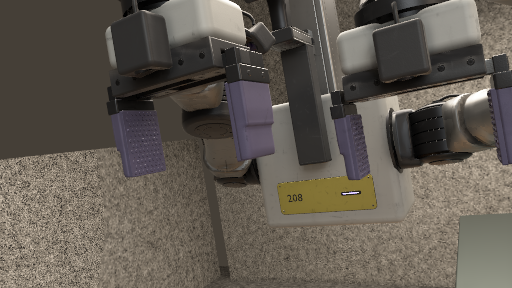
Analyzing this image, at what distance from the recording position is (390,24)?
0.28 metres

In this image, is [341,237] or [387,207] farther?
[341,237]

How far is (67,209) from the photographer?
2372 mm

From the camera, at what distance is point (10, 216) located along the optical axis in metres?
2.08

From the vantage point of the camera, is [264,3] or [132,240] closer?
[132,240]

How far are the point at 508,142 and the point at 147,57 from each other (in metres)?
0.24

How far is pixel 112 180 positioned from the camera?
269.5 cm

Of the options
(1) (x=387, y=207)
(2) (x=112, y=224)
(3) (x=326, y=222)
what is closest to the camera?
(1) (x=387, y=207)

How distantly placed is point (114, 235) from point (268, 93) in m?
2.65

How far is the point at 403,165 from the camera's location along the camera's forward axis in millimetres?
738

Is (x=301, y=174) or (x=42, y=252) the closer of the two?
(x=301, y=174)

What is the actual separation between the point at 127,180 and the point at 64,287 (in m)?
0.81

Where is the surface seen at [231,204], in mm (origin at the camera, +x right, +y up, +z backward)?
(-213, -527, -3363)

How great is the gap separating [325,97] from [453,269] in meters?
2.32

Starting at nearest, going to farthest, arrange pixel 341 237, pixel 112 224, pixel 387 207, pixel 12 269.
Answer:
pixel 387 207 < pixel 12 269 < pixel 112 224 < pixel 341 237

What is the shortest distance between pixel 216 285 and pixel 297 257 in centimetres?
79.3

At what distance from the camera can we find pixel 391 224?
272.8 centimetres

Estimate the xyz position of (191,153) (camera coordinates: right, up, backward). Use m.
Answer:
(-0.584, -0.086, -3.493)

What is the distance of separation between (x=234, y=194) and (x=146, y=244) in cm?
84.2

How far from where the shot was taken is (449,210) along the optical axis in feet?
8.34

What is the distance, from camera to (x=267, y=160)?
0.86 m

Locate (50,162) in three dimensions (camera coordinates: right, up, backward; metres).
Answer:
(-1.236, -0.111, -2.321)

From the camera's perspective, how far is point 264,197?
2.860 feet
